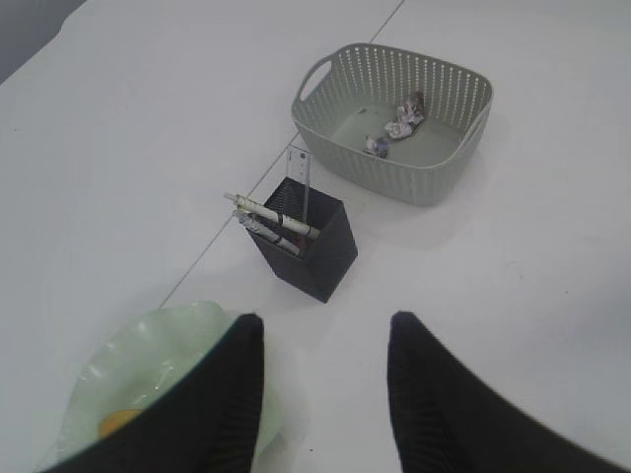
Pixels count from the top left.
how far ahead along the gripper direction is the pen holder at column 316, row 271
(in centimetres) Roughly is fine. Leave out the unit. 33
